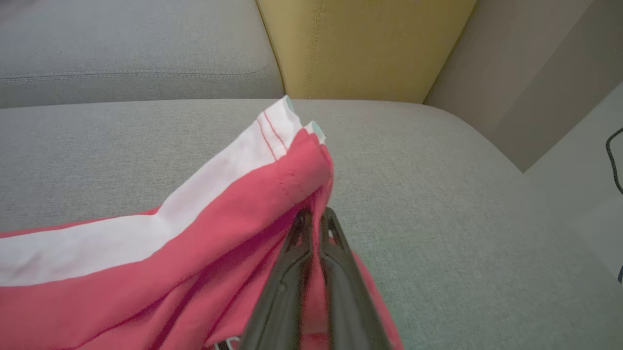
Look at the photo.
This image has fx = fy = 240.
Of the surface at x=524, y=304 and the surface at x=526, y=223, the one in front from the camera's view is the surface at x=524, y=304.
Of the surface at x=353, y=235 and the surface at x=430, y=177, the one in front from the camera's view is the surface at x=353, y=235.
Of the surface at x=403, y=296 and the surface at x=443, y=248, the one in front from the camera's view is the surface at x=403, y=296.
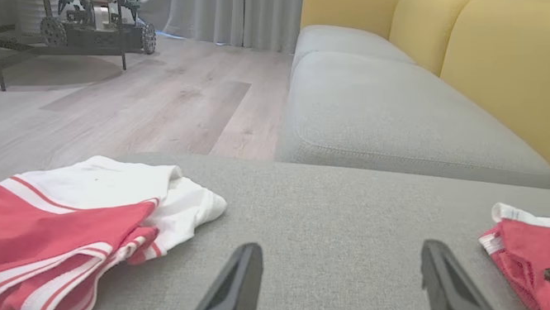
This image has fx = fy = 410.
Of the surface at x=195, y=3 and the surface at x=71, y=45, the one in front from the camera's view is the surface at x=71, y=45.
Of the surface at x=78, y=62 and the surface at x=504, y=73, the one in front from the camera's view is the surface at x=504, y=73.
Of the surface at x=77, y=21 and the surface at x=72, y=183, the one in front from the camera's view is the surface at x=72, y=183.
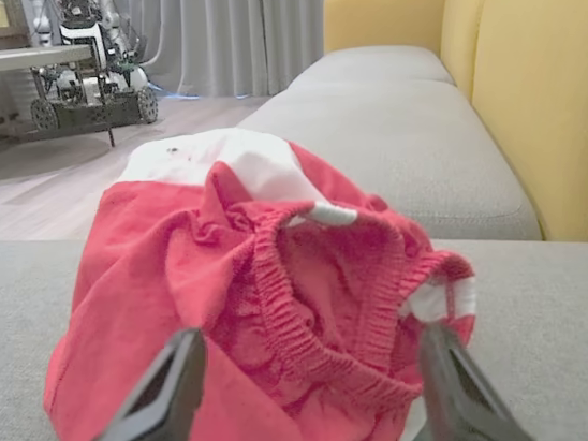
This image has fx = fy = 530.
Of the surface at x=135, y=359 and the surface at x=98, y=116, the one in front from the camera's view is the surface at x=135, y=359.
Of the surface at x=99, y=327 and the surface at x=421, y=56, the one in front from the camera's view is the surface at x=99, y=327.
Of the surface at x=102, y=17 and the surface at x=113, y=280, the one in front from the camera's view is the surface at x=113, y=280.
